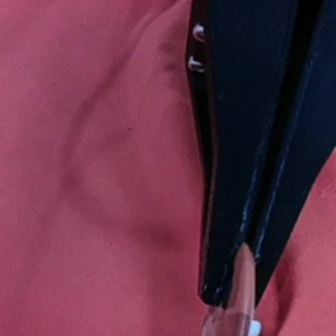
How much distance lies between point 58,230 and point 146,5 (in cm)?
13.5

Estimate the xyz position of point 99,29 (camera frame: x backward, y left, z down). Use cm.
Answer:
(-23.9, 3.7, -7.3)

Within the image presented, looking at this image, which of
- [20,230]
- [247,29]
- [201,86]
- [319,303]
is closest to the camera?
[247,29]

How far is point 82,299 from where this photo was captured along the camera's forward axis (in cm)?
16.2

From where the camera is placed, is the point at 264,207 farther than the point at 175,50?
No

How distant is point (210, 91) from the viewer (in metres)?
0.094

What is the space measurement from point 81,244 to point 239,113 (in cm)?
10.4

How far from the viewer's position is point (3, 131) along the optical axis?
20.7cm

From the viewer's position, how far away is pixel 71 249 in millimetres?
173

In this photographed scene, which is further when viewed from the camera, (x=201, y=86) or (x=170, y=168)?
(x=170, y=168)

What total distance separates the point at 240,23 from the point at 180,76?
0.405 ft

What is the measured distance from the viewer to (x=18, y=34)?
0.241 meters

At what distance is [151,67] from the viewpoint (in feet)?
0.713

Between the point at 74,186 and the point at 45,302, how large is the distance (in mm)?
49

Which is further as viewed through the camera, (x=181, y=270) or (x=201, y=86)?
(x=181, y=270)

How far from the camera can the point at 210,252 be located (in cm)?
9.6

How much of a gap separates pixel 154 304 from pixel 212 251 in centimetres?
7.2

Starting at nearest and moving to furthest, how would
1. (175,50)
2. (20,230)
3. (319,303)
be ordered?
(319,303) → (20,230) → (175,50)

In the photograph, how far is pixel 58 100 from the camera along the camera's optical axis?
214 mm

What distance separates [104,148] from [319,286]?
10.4 centimetres

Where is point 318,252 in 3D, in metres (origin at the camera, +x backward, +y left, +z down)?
(-0.156, -0.053, 0.030)

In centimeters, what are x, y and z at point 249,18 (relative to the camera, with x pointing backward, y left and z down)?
(-8.8, -1.6, -2.9)

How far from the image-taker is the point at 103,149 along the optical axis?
0.197m
